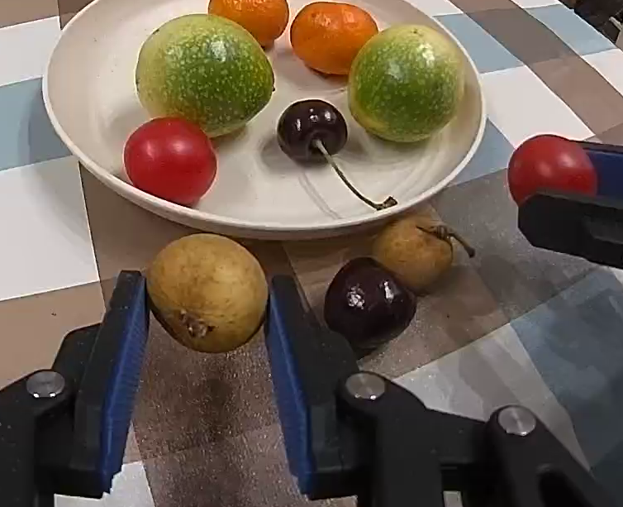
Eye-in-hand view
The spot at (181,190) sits 6.5 in from the camera.
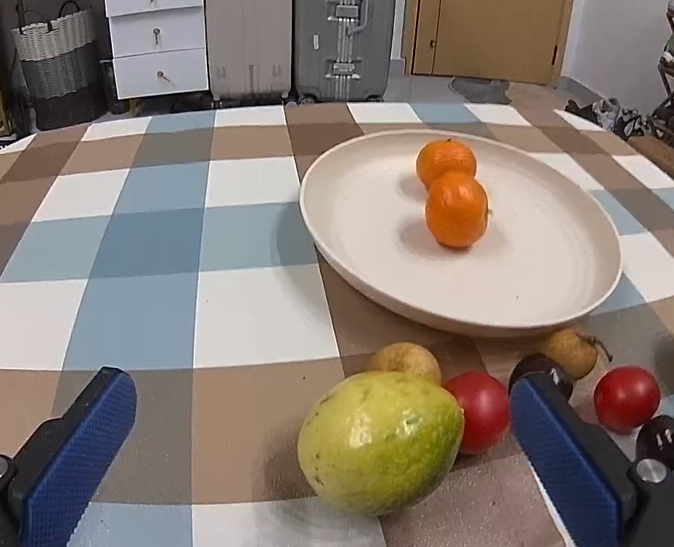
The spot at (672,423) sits 5.6 in from the camera.
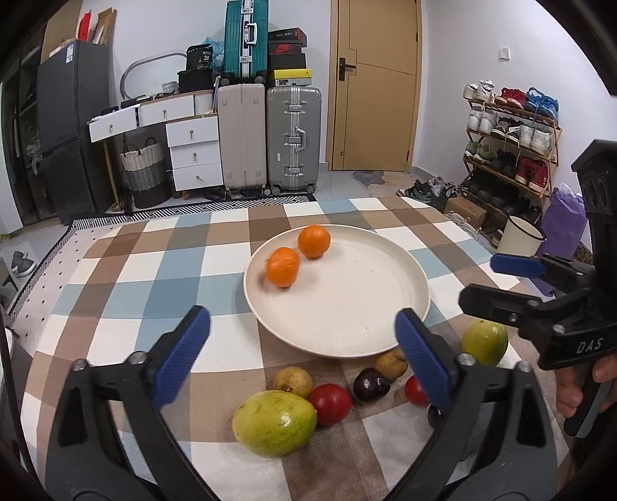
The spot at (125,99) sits 49.9 in from the camera.
